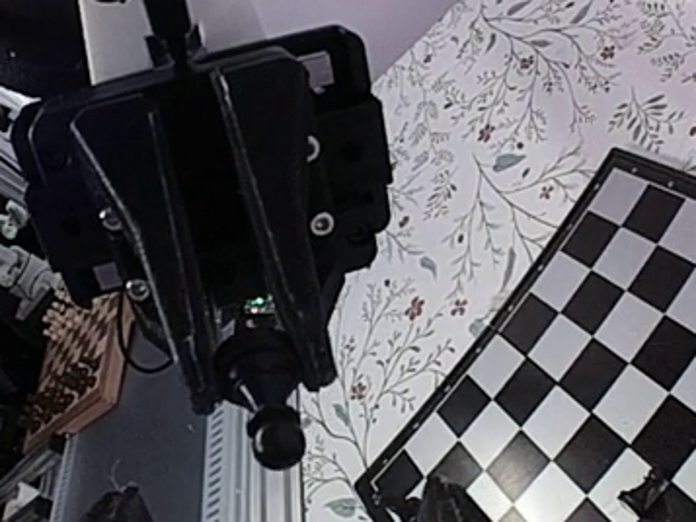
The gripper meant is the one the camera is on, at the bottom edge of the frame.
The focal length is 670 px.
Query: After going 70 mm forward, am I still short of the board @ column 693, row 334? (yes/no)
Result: yes
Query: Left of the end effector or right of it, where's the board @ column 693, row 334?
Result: right
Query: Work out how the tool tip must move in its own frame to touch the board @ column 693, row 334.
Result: right by 209 mm, down by 101 mm, forward by 156 mm
